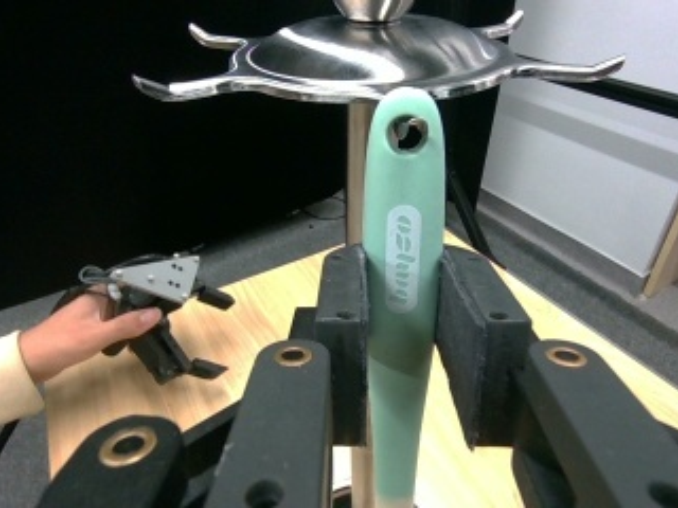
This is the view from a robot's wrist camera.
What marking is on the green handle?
Pale lettering in a rounded panel
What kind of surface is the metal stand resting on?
A light wooden tabletop
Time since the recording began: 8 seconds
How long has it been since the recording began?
8 seconds
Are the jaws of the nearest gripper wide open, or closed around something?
Closed around a green handle
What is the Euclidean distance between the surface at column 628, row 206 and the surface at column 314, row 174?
111 centimeters
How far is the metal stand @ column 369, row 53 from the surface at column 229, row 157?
154 centimeters
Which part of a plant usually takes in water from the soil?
The roots
